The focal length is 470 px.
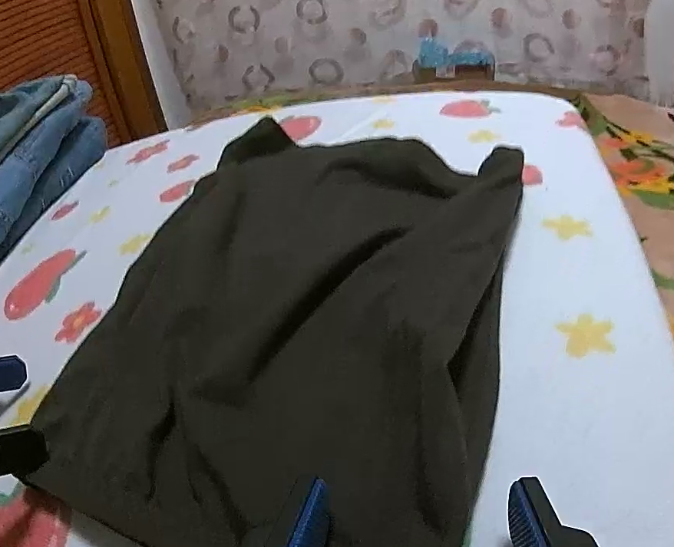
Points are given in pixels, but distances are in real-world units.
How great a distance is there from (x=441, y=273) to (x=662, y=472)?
111 millimetres

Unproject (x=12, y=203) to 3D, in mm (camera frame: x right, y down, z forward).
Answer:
(-329, -89, 414)

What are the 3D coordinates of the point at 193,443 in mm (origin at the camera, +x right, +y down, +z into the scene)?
(-51, 56, 157)

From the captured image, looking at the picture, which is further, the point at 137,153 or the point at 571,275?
the point at 137,153

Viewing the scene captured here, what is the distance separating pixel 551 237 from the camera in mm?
218

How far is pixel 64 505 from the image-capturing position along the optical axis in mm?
159

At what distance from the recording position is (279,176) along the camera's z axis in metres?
0.302

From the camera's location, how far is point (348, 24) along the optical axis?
1.940 metres

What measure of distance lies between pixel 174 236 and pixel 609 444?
0.239 meters

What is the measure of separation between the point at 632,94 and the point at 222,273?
2155mm

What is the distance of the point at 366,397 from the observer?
0.156 metres

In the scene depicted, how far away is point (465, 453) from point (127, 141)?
1.512 m

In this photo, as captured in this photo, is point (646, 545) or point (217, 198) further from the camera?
point (217, 198)

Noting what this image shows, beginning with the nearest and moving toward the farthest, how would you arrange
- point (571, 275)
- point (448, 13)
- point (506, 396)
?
point (506, 396)
point (571, 275)
point (448, 13)

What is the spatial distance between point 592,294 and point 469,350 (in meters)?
0.063

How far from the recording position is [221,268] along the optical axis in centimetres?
23.4

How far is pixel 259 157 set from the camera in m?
0.332

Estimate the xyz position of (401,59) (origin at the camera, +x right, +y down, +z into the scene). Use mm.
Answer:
(245, -949, 1987)

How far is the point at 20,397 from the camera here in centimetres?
22.1

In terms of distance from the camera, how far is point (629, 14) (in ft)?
5.127

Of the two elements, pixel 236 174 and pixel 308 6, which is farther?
pixel 308 6

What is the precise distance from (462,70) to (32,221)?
67.53 inches

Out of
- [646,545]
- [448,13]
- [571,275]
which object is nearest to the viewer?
[646,545]
